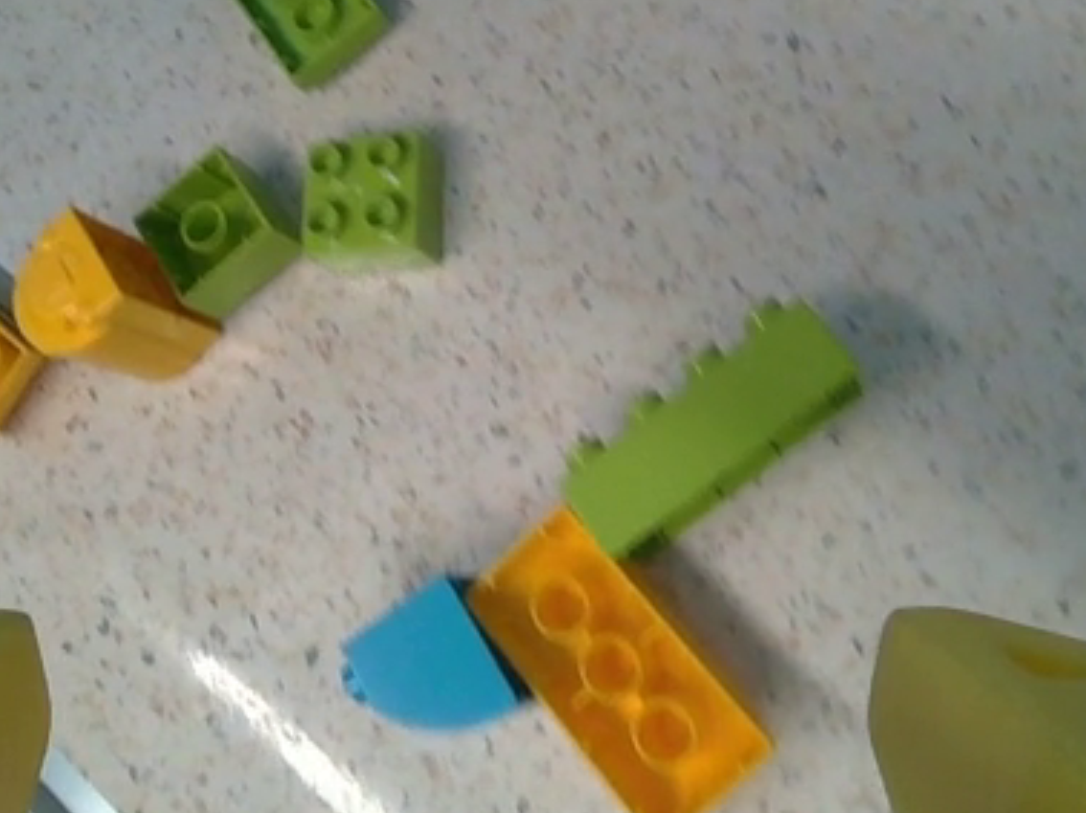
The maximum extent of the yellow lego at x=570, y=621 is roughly 6.2cm.
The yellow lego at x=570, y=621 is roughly 3.0cm across.
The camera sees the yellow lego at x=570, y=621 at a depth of 23.9cm.
